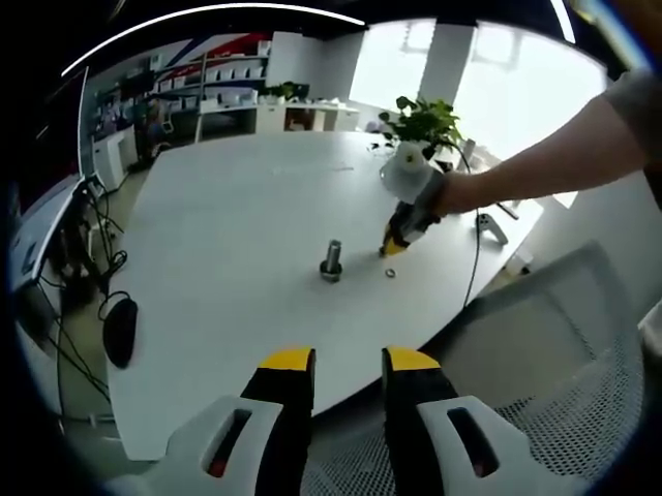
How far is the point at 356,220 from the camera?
1.633ft

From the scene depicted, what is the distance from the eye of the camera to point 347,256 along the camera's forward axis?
403 mm

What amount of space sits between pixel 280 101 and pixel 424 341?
3505mm

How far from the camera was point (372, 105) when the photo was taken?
3.438m

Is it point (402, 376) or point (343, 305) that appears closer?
point (402, 376)

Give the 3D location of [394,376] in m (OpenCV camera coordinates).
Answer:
(0.021, 0.053, 0.082)

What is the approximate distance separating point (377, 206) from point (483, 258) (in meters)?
0.317

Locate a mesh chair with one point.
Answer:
[538, 403]

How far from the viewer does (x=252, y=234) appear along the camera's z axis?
1.316ft

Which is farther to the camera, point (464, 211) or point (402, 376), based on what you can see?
point (464, 211)

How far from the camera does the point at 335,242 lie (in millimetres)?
319

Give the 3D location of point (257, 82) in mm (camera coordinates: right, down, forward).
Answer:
(-2004, -3874, 3574)

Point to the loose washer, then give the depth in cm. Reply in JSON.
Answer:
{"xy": [390, 272], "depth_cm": 39.3}

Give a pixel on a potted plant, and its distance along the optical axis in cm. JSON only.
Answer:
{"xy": [419, 119], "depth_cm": 83.4}

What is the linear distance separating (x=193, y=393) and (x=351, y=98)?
4.875 meters

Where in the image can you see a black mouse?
(116,333)

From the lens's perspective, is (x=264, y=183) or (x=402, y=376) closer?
(x=402, y=376)

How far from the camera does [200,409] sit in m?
0.164

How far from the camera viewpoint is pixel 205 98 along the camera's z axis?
127.13 inches

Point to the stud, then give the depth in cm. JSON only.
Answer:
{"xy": [331, 259], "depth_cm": 32.8}

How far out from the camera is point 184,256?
12.74 inches

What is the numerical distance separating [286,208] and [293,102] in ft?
10.731
